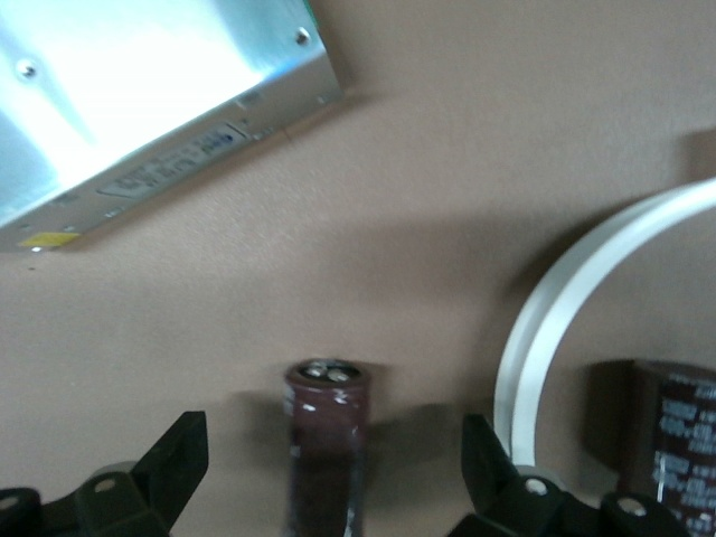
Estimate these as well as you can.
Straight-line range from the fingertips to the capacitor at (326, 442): 26 mm.
